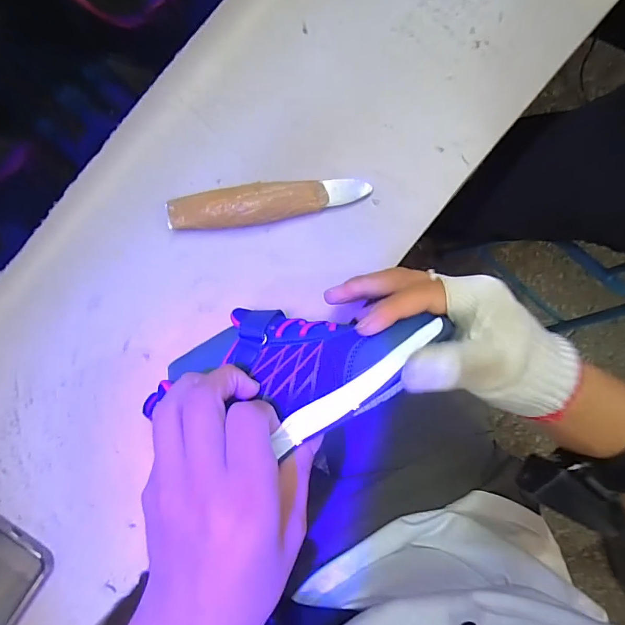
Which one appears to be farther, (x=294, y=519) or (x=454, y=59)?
(x=454, y=59)

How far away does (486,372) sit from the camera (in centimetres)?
23.6

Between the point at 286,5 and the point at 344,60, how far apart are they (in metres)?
0.07

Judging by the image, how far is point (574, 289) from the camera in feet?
3.51

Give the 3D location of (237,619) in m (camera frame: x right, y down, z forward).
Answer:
(-0.039, 0.158, 0.194)

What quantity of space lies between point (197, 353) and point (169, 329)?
0.05 m

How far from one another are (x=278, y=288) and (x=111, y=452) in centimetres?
19.7

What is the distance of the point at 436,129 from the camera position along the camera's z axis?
342 millimetres

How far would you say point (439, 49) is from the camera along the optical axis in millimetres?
346

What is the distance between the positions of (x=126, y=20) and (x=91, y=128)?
0.355ft

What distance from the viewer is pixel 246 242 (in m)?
0.33

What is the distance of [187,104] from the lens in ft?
1.11

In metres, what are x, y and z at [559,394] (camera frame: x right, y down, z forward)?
(0.157, 0.053, 0.251)

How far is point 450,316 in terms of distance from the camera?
0.824 feet

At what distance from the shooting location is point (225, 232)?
1.090 ft

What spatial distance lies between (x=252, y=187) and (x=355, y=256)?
101 millimetres

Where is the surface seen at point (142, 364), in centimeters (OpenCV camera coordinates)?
(-14.5, 4.5, 32.3)

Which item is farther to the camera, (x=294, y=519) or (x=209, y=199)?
(x=209, y=199)

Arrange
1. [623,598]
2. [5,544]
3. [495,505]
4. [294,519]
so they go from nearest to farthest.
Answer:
1. [294,519]
2. [5,544]
3. [495,505]
4. [623,598]

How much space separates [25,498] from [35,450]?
0.140ft

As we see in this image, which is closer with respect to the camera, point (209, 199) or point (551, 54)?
point (209, 199)

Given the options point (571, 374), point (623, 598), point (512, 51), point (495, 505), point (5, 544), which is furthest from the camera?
point (623, 598)

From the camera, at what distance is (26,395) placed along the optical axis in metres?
0.32
